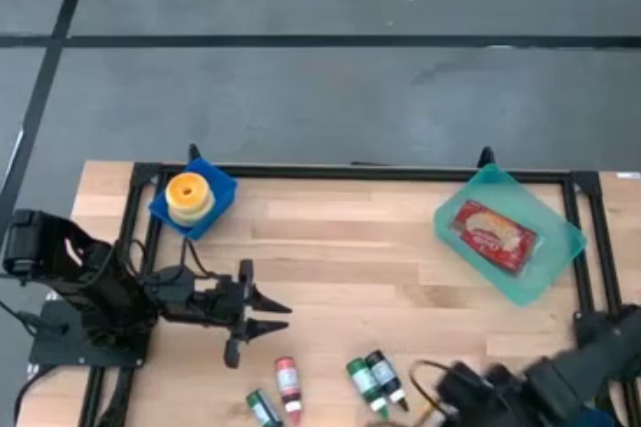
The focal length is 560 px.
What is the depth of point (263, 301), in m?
0.947
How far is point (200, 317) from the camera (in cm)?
91.9
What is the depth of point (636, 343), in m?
0.624
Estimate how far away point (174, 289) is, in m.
0.846
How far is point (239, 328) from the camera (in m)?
0.914
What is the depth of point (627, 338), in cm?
62.7
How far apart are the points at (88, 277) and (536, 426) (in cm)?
60.2
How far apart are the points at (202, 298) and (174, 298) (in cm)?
8.5
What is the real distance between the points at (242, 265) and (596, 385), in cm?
58.7
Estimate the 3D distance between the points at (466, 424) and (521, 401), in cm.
7.0
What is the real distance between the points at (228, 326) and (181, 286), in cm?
12.0
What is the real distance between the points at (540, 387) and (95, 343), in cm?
72.8
